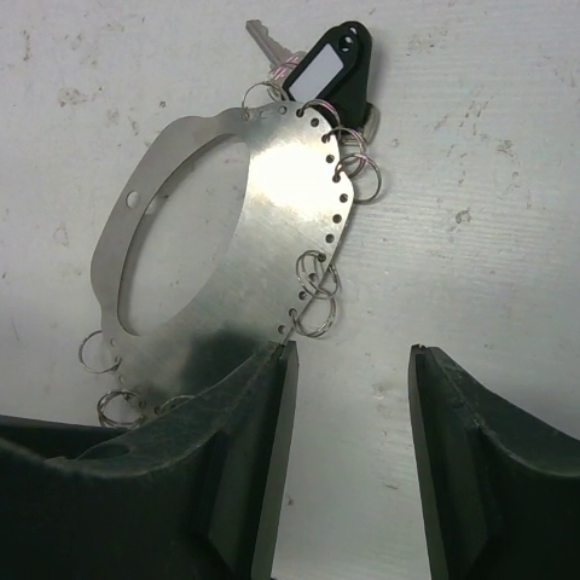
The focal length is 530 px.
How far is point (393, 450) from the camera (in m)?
0.227
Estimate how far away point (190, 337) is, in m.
0.262
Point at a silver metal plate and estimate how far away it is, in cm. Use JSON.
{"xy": [178, 359], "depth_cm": 26.4}
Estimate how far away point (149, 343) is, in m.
0.270
